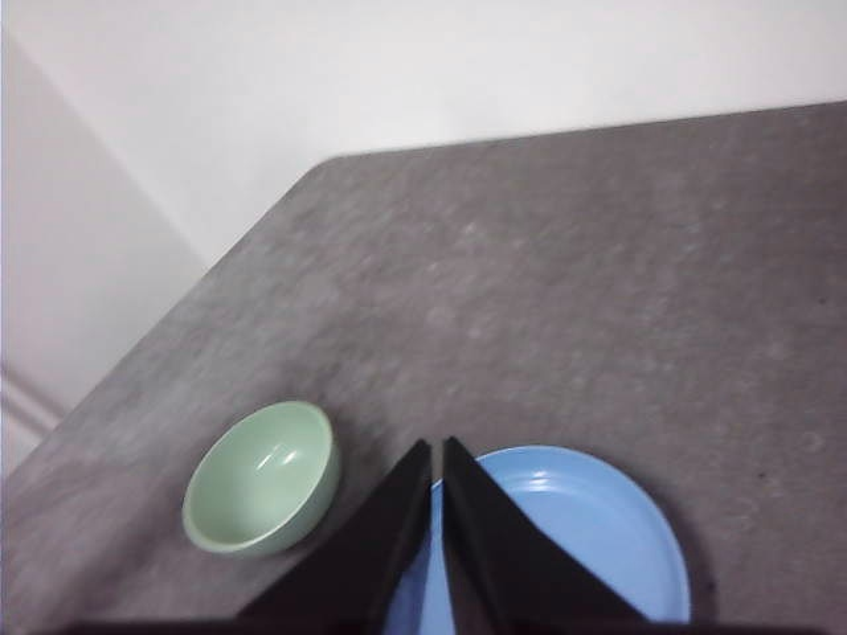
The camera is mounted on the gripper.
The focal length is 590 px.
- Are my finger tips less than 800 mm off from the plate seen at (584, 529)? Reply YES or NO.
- YES
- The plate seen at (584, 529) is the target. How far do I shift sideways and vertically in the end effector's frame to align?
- right by 100 mm, then down by 207 mm
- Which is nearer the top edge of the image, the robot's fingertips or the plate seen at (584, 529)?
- the robot's fingertips
